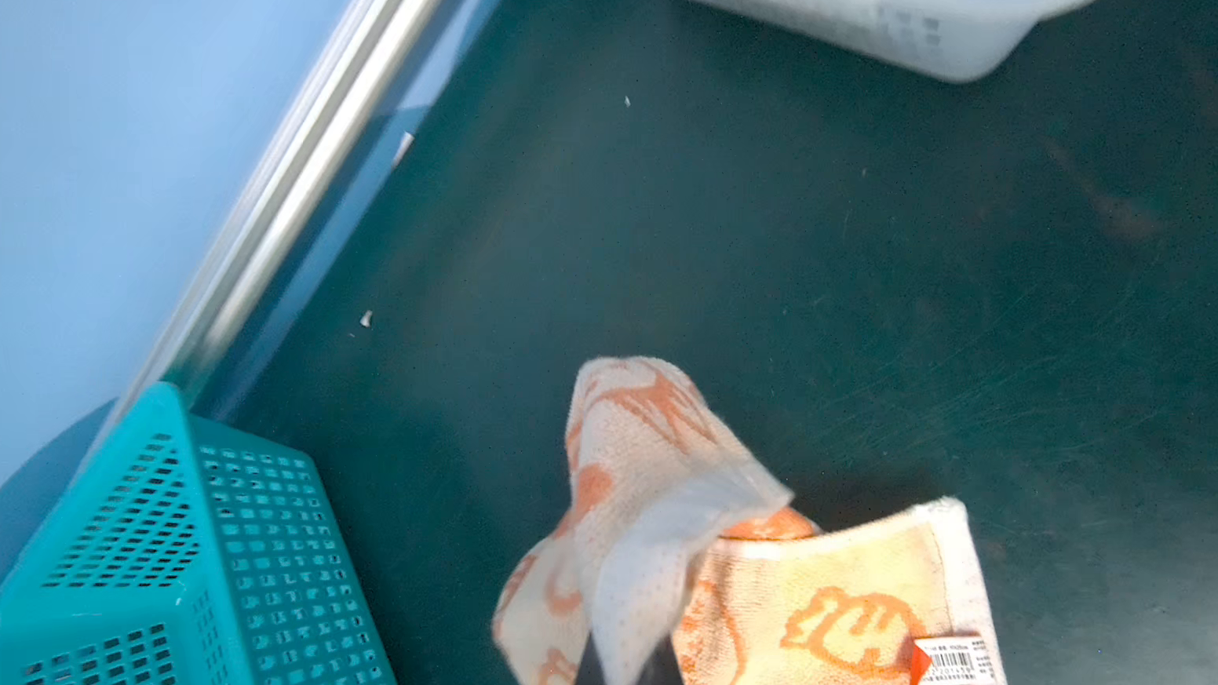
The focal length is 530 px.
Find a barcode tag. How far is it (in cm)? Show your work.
Pixel: (951, 661)
Opposite edges: (911, 666), (989, 657)
Size in the image = √((989 − 911)² + (666 − 657)²) = 79 px
True size ≈ 2.9 cm
Distance from the camera = focal length × true size ÷ size in the image = 530 × 2.9 ÷ 79 = 19.5 cm
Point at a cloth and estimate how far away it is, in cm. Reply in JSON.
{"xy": [810, 610], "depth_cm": 22.6}
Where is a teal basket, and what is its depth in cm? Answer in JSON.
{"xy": [182, 639], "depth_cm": 41.9}
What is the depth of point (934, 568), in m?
0.22
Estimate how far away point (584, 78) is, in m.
0.34
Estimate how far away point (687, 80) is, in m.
0.31
